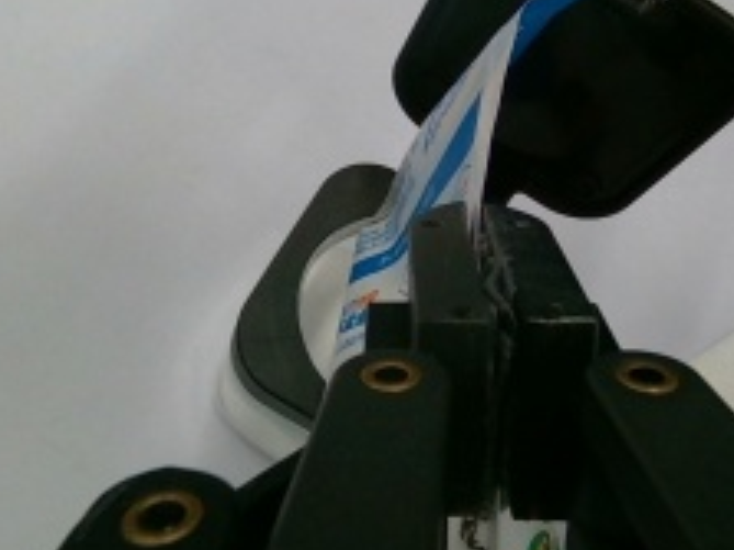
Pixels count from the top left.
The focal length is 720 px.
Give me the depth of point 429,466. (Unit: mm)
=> ~62 mm
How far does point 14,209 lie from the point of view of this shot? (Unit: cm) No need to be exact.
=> ~26 cm
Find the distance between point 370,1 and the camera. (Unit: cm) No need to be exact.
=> ~33 cm
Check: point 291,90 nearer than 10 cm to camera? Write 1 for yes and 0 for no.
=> 0
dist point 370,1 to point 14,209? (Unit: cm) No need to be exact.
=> ~18 cm
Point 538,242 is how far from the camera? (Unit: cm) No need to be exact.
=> ~10 cm
